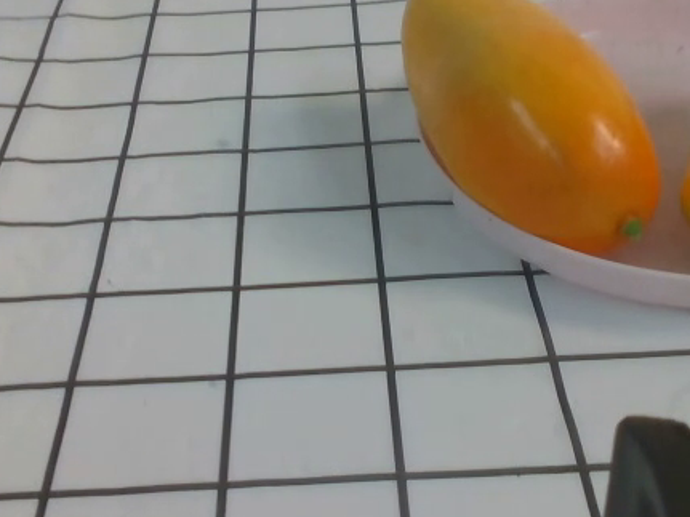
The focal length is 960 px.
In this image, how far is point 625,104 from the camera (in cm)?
29.2

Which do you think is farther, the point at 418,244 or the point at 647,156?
the point at 418,244

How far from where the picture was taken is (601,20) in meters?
0.405

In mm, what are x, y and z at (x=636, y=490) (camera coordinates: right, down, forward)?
(29, 24, 99)

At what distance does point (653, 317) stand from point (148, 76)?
0.784 feet

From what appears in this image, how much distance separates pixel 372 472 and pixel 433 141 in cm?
11.9

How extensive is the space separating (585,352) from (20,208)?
20.7 cm

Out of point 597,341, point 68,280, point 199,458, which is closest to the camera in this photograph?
point 199,458

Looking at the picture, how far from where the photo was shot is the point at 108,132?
0.389 m

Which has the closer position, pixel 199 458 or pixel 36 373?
pixel 199 458

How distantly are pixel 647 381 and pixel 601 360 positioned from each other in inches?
0.55

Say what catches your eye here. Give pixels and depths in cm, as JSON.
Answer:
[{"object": "pink plate", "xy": [642, 264], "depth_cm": 30.5}]

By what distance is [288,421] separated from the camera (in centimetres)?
27.2

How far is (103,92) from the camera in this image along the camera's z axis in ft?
1.354

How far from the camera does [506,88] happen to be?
294mm

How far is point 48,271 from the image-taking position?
1.074 feet

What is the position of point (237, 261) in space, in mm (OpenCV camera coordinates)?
(-36, 1, 325)

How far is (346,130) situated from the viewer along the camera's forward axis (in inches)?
14.93
